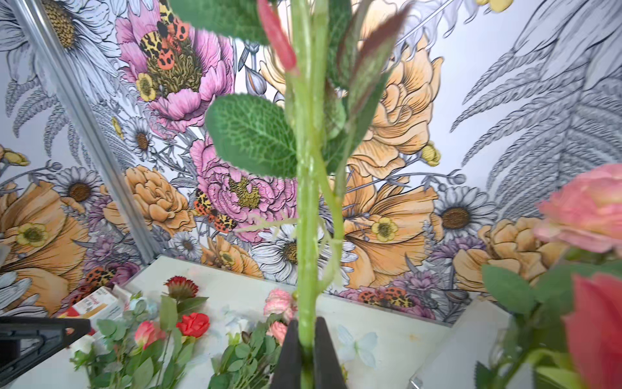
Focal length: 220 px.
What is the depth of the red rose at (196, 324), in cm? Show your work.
Physical span ≈ 8.0 cm
Opposite edges: (178, 322), (209, 326)
Span in pixels = √((209 − 178)² + (326 − 322)²) = 31 px
Distance from the camera = focal length × physical span / span in pixels = 220 × 8.0 / 31 = 56.8 cm
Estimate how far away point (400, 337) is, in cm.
55.4
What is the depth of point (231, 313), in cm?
62.9
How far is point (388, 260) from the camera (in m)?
0.562
